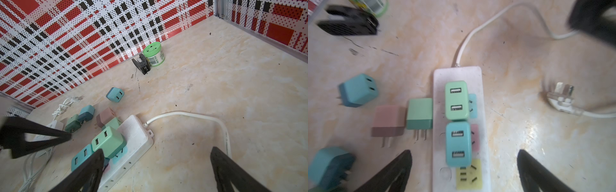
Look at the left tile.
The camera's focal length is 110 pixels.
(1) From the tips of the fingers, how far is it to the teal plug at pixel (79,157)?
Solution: Distance is 0.161 metres.
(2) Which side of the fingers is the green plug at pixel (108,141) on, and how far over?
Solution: I'd say 0.079 metres to the left.
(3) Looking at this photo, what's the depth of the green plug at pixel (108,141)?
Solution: 0.182 metres, roughly.
